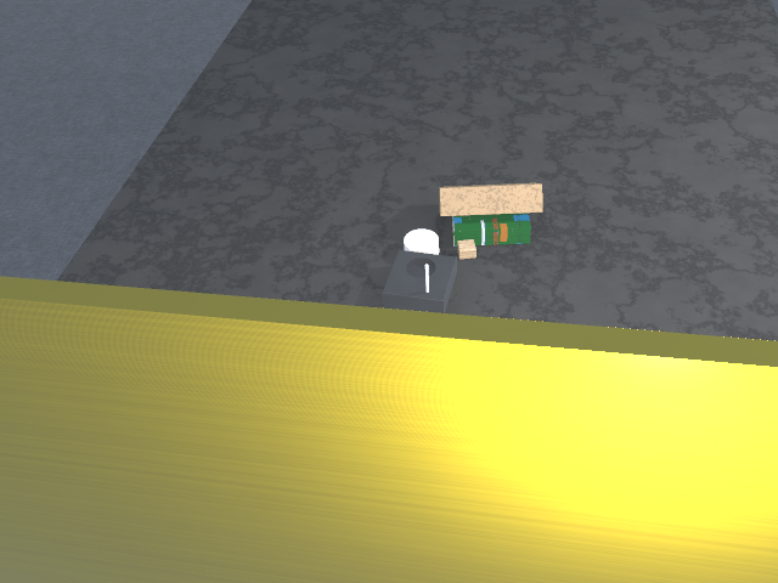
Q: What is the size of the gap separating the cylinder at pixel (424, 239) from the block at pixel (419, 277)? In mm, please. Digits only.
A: 8
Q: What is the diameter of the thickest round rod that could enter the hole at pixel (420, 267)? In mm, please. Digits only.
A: 40
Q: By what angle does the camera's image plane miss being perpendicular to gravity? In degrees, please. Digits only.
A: 47
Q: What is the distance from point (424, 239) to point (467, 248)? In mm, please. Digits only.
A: 60
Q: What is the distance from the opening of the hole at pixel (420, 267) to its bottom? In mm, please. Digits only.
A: 10
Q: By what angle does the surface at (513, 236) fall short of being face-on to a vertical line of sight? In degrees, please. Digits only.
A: 90
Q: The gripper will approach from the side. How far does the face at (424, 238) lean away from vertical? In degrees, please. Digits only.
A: 90
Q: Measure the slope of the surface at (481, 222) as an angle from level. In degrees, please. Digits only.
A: 0
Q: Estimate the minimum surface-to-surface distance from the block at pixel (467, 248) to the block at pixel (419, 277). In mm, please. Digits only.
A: 26
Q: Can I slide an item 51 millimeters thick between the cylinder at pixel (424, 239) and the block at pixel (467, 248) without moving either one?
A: no
